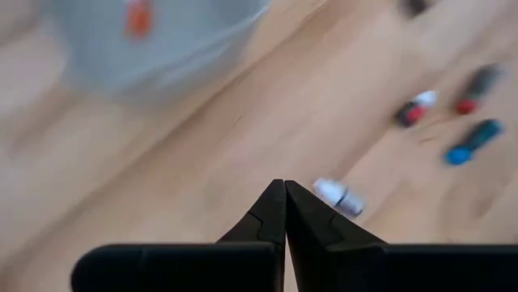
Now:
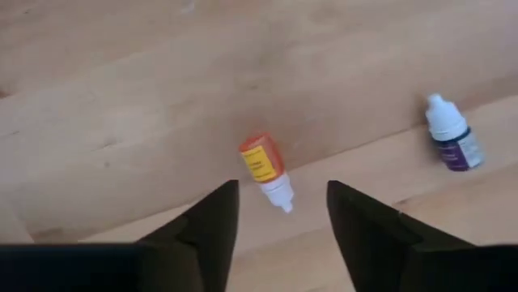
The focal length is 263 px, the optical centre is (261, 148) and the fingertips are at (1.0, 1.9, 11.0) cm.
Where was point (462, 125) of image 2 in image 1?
[339, 191]
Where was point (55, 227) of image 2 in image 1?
out of view
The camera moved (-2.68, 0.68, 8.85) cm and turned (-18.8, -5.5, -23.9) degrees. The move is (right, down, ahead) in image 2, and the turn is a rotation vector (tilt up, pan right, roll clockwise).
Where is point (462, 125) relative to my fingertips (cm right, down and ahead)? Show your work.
Same point in image 1: (339, 191)
Lens distortion: small
With the camera's turn undone = (339, 191) rotated by (18.8, 5.5, 23.9) degrees = (358, 140)
Parallax in x = 358 − 462 = -104 px
Pixels from centre = 358 − 261 = 97 px
Depth = (focal length × move right − pixels from centre × move ahead) ÷ parallax = (263 × (-2.68) − 97 × 8.85) ÷ (-104) = (-704.84 − 858.45) ÷ (-104) = -1563.29 ÷ (-104) = 15.0 cm
Right of the camera = (x − centre x) × depth ÷ focal length = (462 − 261) × 15.0 ÷ 263 = 11.5 cm
Down from the camera = (y − centre y) × depth ÷ focal length = (125 − 148) × 15.0 ÷ 263 = -1.3 cm
From the fingertips = (right, down, depth) − fingertips = (11.5, -1.3, 15.0) − (1.0, 1.9, 11.0) = (10.5, -3.2, 4.0) cm
Would the fingertips close on that exact spot? no
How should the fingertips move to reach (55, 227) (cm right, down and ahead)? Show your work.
Same point in image 1: out of view, so can't triangulate
Depth ≈ 16.9 cm
Right of the camera ≈ -13.4 cm
Down from the camera ≈ 5.1 cm
From the fingertips = (right, down, depth) − fingertips = (-13.4, 5.1, 16.9) − (1.0, 1.9, 11.0) = (-14.4, 3.2, 5.9) cm
Would the fingertips close on that exact spot? no
